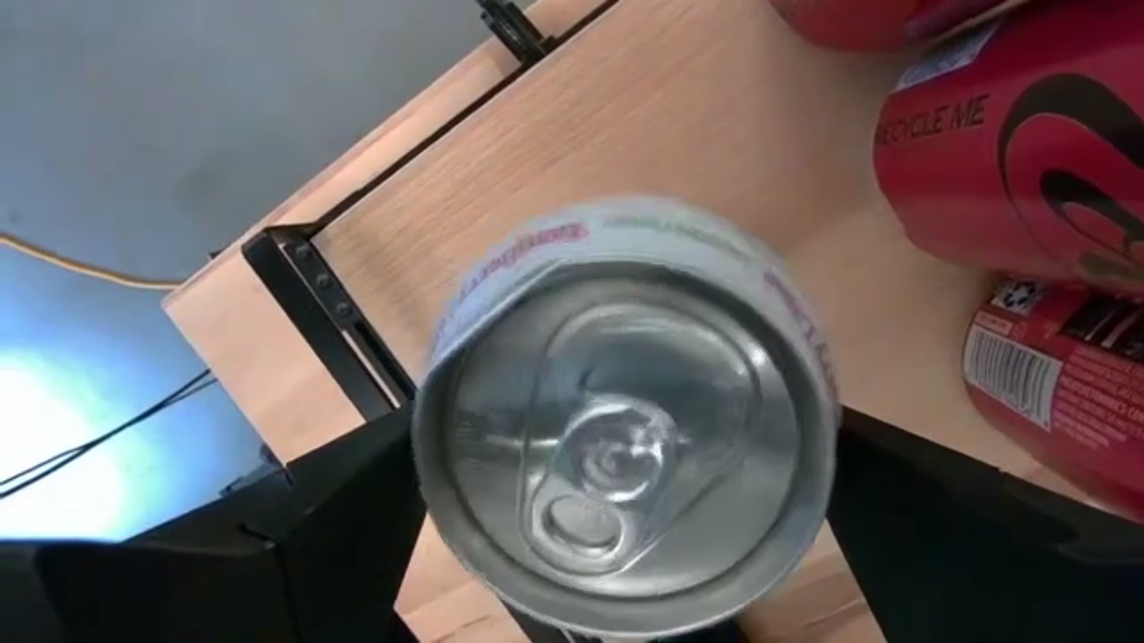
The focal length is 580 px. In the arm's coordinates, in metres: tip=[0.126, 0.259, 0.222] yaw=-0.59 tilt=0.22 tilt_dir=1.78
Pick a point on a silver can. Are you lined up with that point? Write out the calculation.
Silver can: pixel (626, 417)
Spot straight below the gripper: (629, 427)
Gap right in the image: about 0.002 m
Gap up in the image: about 0.013 m
Image right, in the arm's axes = (cos(yaw), sin(yaw)) = (cos(-0.59), sin(-0.59)) = (0.831, -0.556)
Image up, in the arm's axes = (-sin(yaw), cos(yaw)) = (0.556, 0.831)
Move = gap right * image right + gap up * image up = 0.002 * (0.831, -0.556) + 0.013 * (0.556, 0.831) = (0.009, 0.010) m
Goal = tip + move = (0.126, 0.259) + (0.009, 0.010) = (0.135, 0.269) m
Length of the move = sqrt(0.009^2 + 0.010^2) = 0.013 m
Lined up (within 0.02 m)? 0.013 < 0.02, so yes
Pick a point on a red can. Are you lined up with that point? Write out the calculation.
Red can: pixel (1010, 127)
Spot straight below the gripper: (629, 427)
Gap right in the image: about 0.067 m
Gap up in the image: about 0.056 m
Image right, in the arm's axes = (cos(yaw), sin(yaw)) = (cos(-0.59), sin(-0.59)) = (0.831, -0.556)
Image up, in the arm's axes = (-sin(yaw), cos(yaw)) = (0.556, 0.831)
Move = gap right * image right + gap up * image up = 0.067 * (0.831, -0.556) + 0.056 * (0.556, 0.831) = (0.087, 0.009) m
Goal = tip + move = (0.126, 0.259) + (0.087, 0.009) = (0.213, 0.268) m
Length of the move = sqrt(0.087^2 + 0.009^2) = 0.087 m
Lined up (within 0.02 m)? 0.087 >= 0.02, so no
